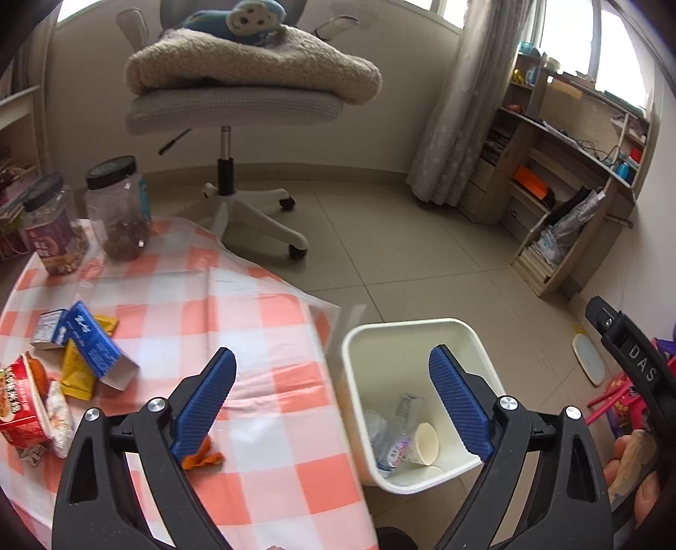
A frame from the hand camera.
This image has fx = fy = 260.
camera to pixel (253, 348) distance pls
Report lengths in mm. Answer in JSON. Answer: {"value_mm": 295}
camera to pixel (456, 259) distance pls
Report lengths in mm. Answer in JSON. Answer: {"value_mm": 1028}
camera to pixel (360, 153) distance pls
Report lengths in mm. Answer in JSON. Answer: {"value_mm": 1284}
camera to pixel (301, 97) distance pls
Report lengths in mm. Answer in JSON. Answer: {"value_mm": 411}
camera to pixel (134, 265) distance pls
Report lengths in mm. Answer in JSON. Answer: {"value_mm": 339}
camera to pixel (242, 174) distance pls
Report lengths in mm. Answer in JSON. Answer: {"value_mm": 1168}
